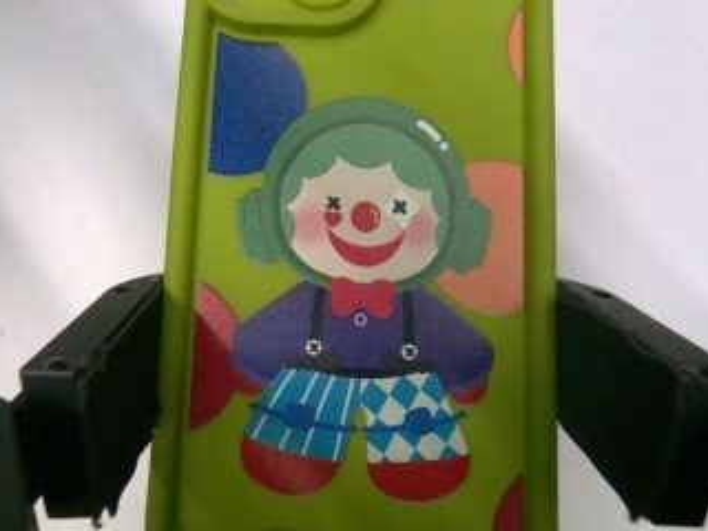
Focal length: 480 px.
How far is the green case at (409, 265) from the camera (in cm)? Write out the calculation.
Real size ≈ 6.6 cm
Opposite edges: (167, 265), (554, 265)
Size in pixels = 554 - 167 = 387 px
Distance = focal length · real size / size in pixels = 480 · 6.6 / 387 = 8.2 cm
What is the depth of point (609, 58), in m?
0.196
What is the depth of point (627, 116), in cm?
18.9
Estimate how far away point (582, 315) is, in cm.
7.4
